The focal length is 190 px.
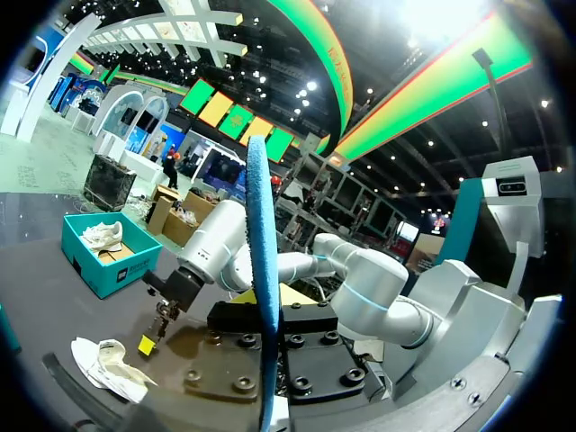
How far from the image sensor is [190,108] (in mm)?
5803

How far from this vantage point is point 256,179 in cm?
6.9

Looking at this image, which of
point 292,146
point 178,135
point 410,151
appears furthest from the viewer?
point 292,146

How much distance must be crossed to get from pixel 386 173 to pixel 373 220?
18.335 feet

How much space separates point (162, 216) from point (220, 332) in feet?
9.81

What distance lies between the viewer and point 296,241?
2404 millimetres

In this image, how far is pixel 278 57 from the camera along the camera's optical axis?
405.1cm

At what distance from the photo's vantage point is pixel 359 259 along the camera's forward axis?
0.35m

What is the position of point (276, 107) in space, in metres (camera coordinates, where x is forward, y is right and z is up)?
(6.716, -0.191, 4.275)

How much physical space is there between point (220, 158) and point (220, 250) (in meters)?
6.72

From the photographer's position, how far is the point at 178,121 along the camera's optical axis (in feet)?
20.10

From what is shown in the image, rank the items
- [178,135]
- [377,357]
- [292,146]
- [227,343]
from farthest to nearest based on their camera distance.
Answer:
[292,146] > [178,135] > [377,357] > [227,343]

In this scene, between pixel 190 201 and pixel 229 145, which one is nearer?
pixel 190 201

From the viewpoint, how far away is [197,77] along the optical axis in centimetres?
561.2

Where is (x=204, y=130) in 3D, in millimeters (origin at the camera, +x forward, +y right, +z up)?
(6520, -3008, 3342)

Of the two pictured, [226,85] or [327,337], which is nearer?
[327,337]

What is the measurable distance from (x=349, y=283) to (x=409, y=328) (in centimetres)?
19.3

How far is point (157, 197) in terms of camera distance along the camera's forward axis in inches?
127.37

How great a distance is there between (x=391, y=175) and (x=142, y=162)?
8.59m

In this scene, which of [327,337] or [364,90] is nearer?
[327,337]

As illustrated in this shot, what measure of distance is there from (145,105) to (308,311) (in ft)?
20.80

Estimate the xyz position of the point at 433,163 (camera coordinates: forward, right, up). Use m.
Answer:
(4.631, 4.998, 1.713)

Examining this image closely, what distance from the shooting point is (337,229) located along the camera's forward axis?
2.43 m
